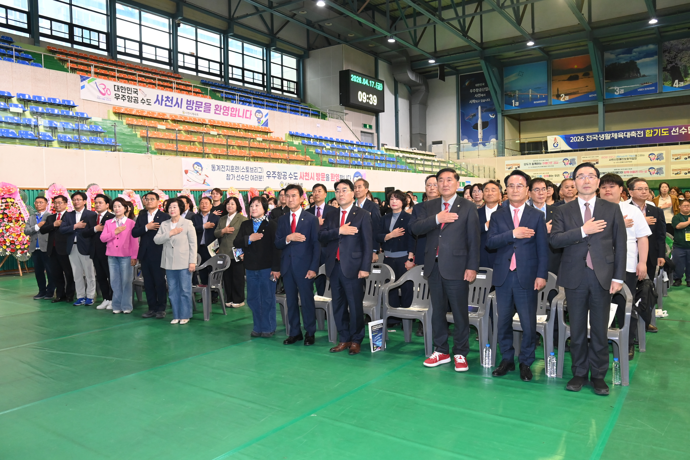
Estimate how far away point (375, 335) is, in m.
4.704
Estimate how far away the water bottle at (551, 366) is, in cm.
387.3
